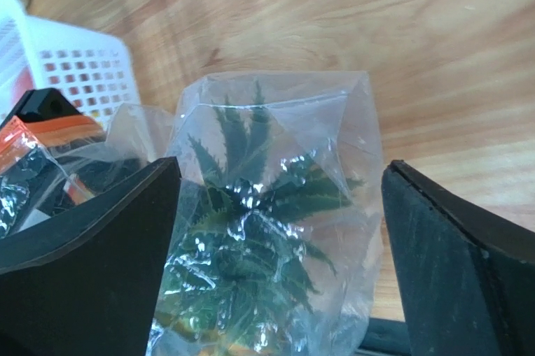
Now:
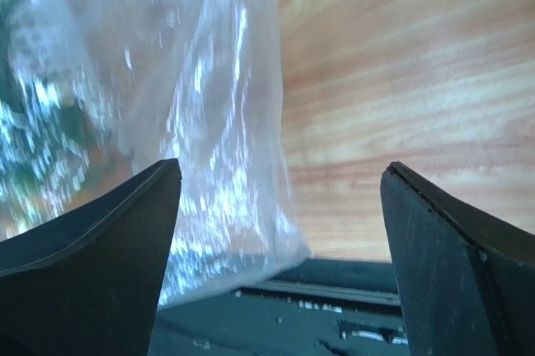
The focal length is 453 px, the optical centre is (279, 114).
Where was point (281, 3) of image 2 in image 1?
[329, 63]
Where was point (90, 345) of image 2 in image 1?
on the gripper
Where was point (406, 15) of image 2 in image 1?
[447, 82]
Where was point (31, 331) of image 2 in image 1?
on the gripper
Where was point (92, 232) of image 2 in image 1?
on the gripper
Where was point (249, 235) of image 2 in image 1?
hidden
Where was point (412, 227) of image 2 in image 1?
on the gripper
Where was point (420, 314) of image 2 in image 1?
on the gripper
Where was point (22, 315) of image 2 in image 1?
on the gripper
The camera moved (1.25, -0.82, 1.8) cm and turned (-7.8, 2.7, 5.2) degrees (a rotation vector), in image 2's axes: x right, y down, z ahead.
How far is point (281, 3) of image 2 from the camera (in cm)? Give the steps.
Match in image 1: (329, 63)
Lens distortion: small
With the camera's turn undone = (329, 63) rotated by (7.8, -2.7, -5.2) degrees = (301, -4)
Parallax in x = 301 − 281 = 20 px
Pixels from centre = 301 − 279 = 22 px
Depth = (focal length × move right − pixels from centre × move ahead) / parallax = (453 × 1.25 − 22 × 1.8) / 20 = (566.25 − 39.6) / 20 = 526.65 / 20 = 26.3 cm
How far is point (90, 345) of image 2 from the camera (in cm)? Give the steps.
Match in image 1: it moves with the camera, so can't triangulate
Depth ≈ 8.2 cm
